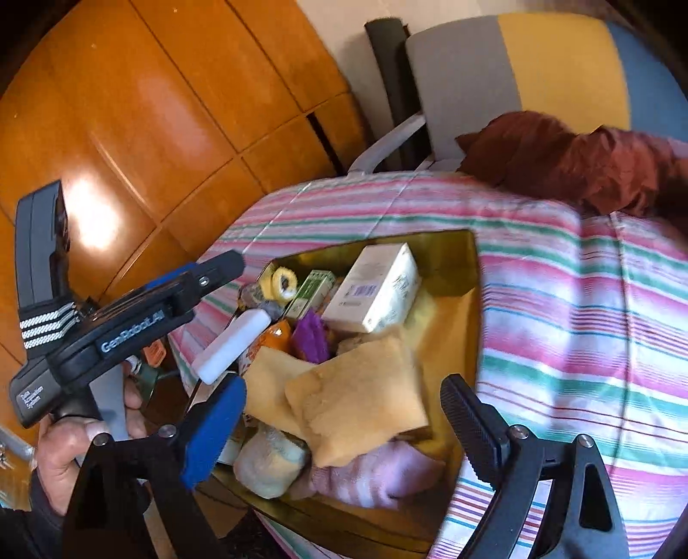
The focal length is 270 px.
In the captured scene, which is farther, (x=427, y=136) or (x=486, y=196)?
(x=427, y=136)

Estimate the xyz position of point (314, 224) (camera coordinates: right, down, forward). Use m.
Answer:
(-0.054, -0.145, 0.480)

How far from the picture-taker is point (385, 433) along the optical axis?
124 millimetres

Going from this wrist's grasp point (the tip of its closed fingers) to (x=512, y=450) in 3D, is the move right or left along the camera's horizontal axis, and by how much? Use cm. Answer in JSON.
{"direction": "right", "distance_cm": 5.0}

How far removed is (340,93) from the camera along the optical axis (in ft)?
3.371

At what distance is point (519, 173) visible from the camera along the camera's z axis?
0.254 m

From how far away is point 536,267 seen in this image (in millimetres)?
213

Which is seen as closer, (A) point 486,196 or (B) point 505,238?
(B) point 505,238

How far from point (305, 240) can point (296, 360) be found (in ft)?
1.038

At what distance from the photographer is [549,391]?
0.489 feet

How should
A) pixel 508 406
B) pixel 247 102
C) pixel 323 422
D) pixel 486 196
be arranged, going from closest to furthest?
1. pixel 323 422
2. pixel 508 406
3. pixel 486 196
4. pixel 247 102

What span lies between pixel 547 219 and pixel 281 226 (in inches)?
19.60

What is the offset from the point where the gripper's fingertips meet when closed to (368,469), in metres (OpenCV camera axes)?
(0.014, 0.063, 0.005)

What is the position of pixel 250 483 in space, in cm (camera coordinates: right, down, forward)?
(-7.3, 14.3, 16.3)

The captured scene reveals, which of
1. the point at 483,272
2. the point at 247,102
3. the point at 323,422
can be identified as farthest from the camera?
the point at 247,102

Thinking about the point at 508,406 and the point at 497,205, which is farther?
the point at 497,205

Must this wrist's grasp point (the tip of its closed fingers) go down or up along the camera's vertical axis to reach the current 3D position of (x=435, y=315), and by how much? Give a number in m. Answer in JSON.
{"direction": "up", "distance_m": 0.023}

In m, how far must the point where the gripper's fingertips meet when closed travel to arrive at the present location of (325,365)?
0.022

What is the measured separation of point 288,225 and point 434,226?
323mm

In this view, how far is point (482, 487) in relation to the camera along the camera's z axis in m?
0.130

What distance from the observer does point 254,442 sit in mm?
180

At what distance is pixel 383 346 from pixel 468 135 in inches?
23.94

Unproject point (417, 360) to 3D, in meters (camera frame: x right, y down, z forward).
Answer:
(0.065, 0.052, 0.223)

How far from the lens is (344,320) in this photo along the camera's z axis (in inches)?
8.45

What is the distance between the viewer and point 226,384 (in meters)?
0.098

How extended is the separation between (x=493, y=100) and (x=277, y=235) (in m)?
0.776

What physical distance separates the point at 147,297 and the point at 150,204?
84.6 centimetres
